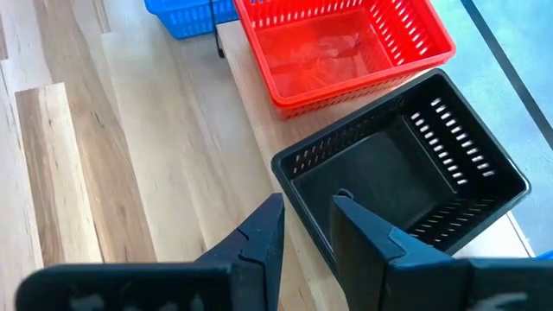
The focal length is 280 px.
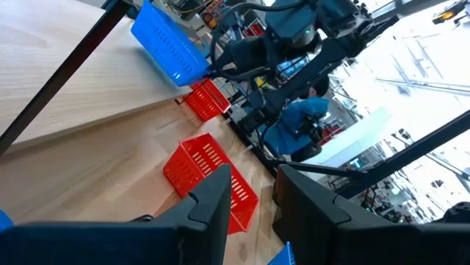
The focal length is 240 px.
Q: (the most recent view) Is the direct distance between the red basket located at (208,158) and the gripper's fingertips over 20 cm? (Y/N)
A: Y
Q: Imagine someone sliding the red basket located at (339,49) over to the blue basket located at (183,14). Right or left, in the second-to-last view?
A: left
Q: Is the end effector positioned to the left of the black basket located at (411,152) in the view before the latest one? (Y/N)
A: Y
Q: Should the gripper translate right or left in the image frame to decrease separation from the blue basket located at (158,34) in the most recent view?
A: left
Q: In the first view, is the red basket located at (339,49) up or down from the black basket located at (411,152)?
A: up
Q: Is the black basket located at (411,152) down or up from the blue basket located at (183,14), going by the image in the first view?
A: down
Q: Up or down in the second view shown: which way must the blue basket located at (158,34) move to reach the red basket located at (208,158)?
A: down
